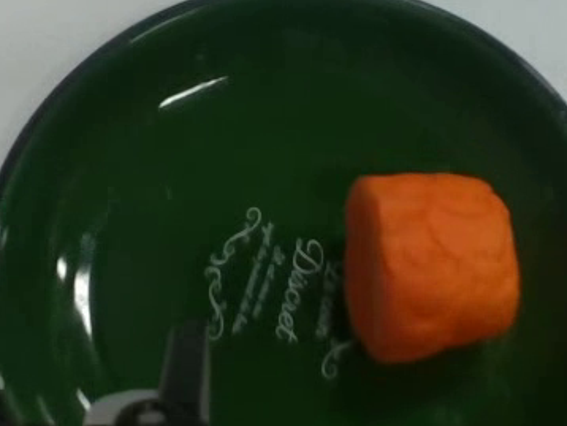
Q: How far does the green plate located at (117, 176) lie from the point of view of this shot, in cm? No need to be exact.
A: 37
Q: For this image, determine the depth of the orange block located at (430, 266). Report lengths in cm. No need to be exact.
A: 30
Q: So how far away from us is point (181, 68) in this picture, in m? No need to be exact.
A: 0.38
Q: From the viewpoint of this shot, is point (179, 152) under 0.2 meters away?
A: no
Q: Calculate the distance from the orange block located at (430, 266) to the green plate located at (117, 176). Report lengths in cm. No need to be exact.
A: 13
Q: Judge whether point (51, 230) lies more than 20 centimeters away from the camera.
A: yes
